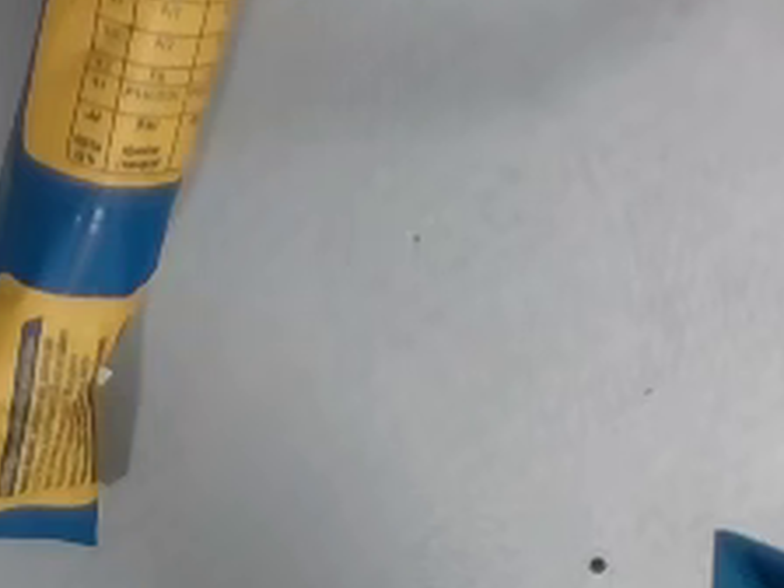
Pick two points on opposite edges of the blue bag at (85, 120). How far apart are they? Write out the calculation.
Actual span ~ 3.1 cm
Edge pixels: (25, 104), (197, 151)
Span in the image = sqrt((197 - 25)**2 + (151 - 104)**2) = 178 px
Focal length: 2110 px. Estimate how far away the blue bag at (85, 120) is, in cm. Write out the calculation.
Distance from the camera = focal length * actual span / span in the image = 2110 * 3.1 / 178 = 36.7 cm
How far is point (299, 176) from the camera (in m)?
0.411
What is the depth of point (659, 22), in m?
0.400
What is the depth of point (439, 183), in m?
0.413
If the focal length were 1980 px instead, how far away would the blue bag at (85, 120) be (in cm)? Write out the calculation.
Distance from the camera = focal length * actual span / span in the image = 1980 * 3.1 / 178 = 34.5 cm
